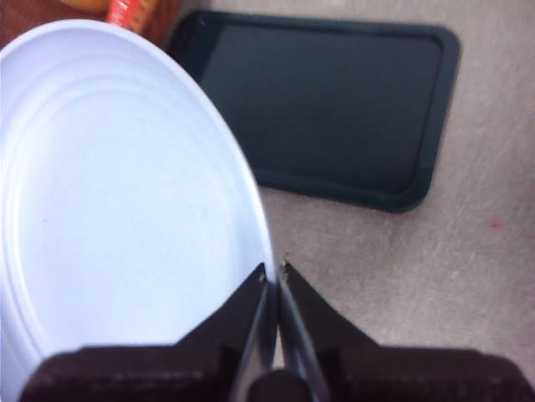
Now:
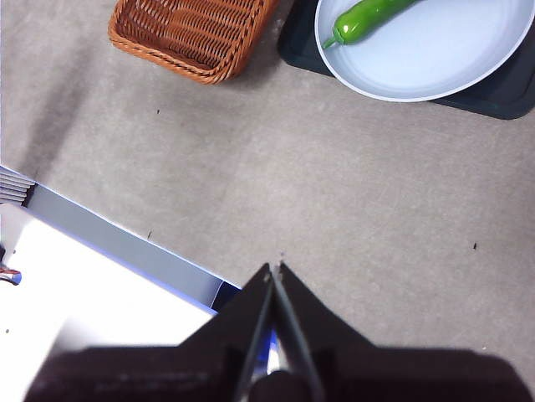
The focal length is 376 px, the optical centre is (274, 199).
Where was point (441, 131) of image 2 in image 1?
[331, 228]
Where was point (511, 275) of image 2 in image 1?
out of view
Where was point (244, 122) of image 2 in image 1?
hidden
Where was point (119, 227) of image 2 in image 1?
out of view
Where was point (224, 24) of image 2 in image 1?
hidden
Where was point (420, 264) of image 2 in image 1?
out of view
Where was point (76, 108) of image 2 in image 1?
out of view
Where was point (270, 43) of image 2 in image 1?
hidden
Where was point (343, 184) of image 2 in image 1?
hidden
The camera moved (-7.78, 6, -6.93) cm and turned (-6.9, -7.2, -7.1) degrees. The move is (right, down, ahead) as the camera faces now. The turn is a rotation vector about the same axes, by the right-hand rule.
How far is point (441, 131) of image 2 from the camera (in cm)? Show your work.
Match in image 1: (331, 228)
Lens distortion: small
Corrected for the turn = (331, 228) rotated by (6.9, 7.2, 7.1) degrees = (379, 193)
Shift in x = 379 - 441 = -62 px
Pixels from centre = 379 - 274 = 105 px
Depth = (focal length · move right - pixels from centre · move ahead) / shift = (376 · (-7.78) - 105 · (-6.93)) / (-62) = (-2925.28 - (-727.65)) / (-62) = -2197.63 / (-62) = 35.4 cm
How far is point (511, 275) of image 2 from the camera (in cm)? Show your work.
Match in image 1: out of view, so can't triangulate
Depth ≈ 31.8 cm
